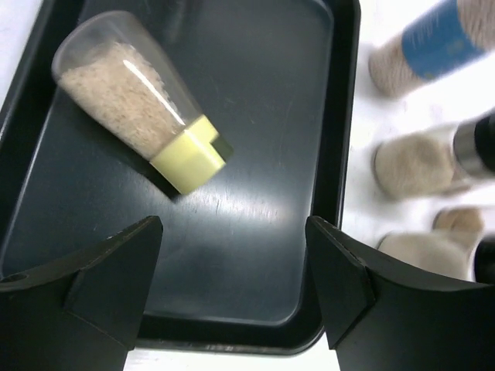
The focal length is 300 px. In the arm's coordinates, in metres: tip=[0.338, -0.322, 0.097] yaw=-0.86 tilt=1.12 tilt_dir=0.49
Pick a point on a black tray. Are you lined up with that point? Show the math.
Black tray: at (233, 287)
Spot straight below the gripper: (190, 231)
Error right in the image ≈ 0.033 m
Error up in the image ≈ -0.042 m
Image right, in the arm's axes = (cos(yaw), sin(yaw)) = (cos(-0.86), sin(-0.86)) = (0.652, -0.758)
Image up, in the arm's axes = (-sin(yaw), cos(yaw)) = (0.758, 0.652)
Move = error right × image right + error up × image up = 0.033 × (0.652, -0.758) + (-0.042) × (0.758, 0.652) = (-0.010, -0.052) m
Goal = tip + move = (0.338, -0.322) + (-0.010, -0.052) = (0.328, -0.374) m
Length of the move = √((-0.010)² + (-0.052)²) = 0.053 m
Lined up (within 0.02 m)? 0.053 ≥ 0.02, so no
